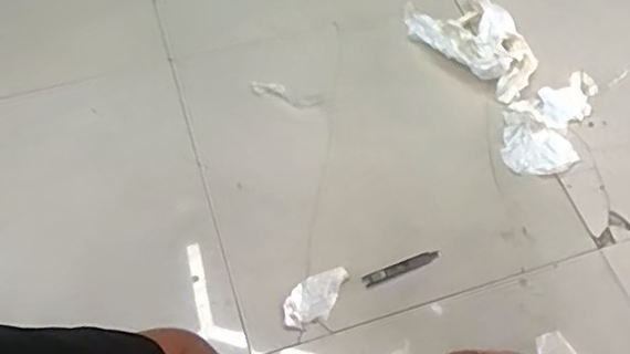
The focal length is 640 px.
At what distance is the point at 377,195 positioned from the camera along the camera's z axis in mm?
1130

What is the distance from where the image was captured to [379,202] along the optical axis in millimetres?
1121

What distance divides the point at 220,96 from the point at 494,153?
530 millimetres

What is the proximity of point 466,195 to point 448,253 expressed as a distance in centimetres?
12.5

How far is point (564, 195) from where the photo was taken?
113.8 centimetres

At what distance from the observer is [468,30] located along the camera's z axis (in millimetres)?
1260

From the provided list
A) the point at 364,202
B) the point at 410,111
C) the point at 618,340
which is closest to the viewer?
the point at 618,340

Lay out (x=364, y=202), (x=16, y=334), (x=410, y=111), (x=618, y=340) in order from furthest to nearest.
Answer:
(x=410, y=111)
(x=364, y=202)
(x=618, y=340)
(x=16, y=334)

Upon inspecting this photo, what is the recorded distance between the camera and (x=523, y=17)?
4.444 ft

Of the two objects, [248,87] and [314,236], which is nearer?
[314,236]

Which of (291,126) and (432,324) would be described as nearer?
(432,324)

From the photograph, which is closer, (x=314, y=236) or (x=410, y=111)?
(x=314, y=236)

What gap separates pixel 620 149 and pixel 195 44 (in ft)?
2.86

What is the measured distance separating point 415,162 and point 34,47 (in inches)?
36.82

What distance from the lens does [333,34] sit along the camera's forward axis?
1343 millimetres

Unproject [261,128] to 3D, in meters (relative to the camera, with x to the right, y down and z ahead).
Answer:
(-0.100, -0.090, 1.196)

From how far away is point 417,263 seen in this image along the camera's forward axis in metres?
1.06

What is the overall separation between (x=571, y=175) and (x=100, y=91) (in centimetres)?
90.1

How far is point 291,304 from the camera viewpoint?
1.00m

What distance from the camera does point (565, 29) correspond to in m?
1.34

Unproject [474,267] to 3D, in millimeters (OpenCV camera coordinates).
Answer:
(266, 150, 1067)

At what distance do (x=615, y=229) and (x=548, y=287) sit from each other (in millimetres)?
173

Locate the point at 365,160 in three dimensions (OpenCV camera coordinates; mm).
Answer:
(91, -29, 1166)
